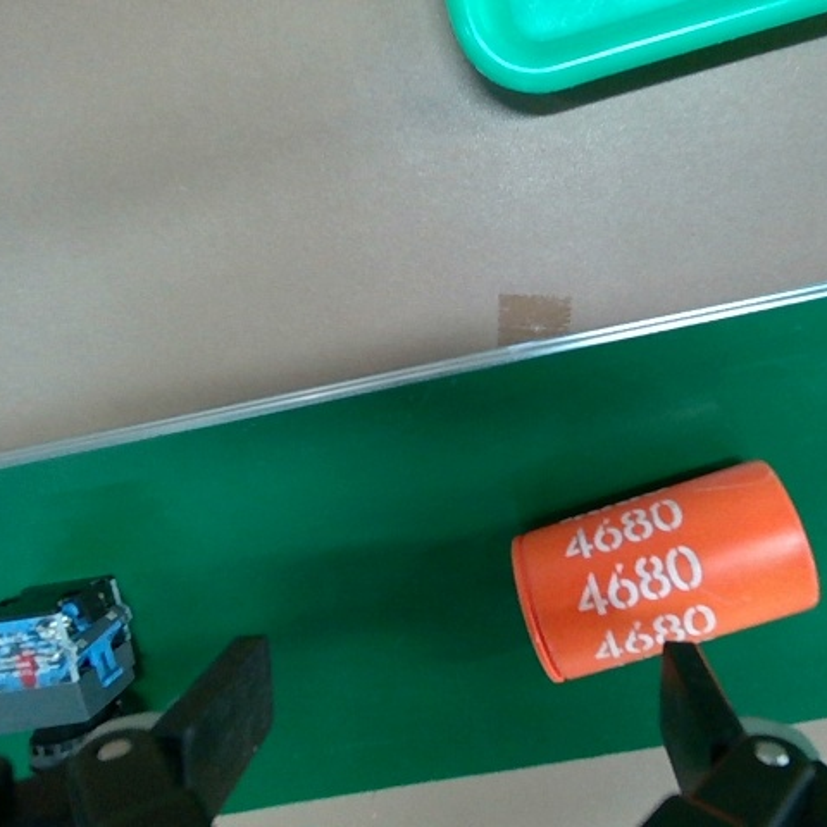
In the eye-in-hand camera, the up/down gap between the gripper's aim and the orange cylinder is 0.7 inches up.
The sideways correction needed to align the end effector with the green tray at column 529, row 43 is 0.7 inches to the right.
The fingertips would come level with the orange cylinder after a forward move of 0.9 inches.
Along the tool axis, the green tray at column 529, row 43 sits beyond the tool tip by 3.8 inches.
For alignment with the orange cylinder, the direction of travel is right.
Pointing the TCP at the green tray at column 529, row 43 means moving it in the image up.
